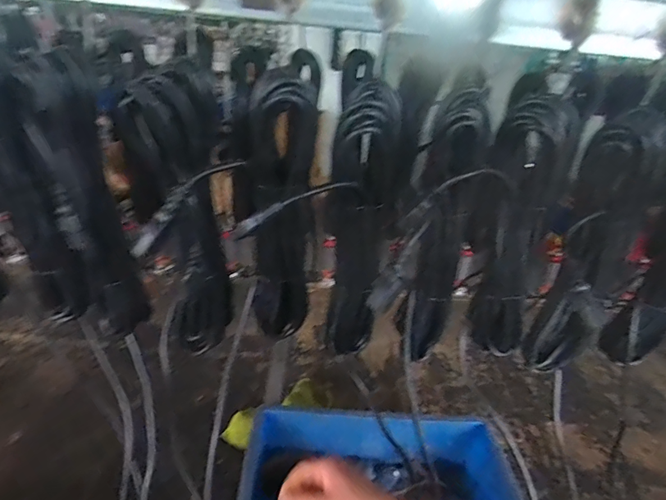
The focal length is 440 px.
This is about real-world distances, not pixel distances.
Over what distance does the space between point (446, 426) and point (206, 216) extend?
1.839 feet

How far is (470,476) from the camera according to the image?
75.1 cm

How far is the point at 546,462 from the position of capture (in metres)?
0.890

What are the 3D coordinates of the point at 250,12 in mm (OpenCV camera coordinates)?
(-84, -241, 442)

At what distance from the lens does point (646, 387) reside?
1117 millimetres

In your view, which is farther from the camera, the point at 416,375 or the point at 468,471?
the point at 416,375

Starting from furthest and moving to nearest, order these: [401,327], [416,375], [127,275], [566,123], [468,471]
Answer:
[416,375] → [468,471] → [401,327] → [127,275] → [566,123]

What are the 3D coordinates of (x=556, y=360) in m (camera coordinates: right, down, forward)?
(0.313, 0.155, 0.611)

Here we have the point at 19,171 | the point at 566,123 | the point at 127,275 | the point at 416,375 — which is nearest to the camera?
the point at 566,123

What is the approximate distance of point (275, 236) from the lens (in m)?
0.502

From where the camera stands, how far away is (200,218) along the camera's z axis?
52.1cm

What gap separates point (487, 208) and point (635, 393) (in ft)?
2.978

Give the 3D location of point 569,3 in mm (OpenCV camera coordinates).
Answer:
(254, -264, 467)

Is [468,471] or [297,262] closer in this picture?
[297,262]

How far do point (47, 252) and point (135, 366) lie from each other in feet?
0.644

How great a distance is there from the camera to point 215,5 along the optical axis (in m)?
0.440

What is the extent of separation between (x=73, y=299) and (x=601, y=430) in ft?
3.547

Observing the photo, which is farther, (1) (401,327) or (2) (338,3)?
(1) (401,327)

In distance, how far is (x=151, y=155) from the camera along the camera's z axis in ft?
1.495

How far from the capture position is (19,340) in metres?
1.027

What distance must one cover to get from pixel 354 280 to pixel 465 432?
41.1cm

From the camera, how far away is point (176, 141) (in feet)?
1.475

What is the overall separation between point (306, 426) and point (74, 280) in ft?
1.415
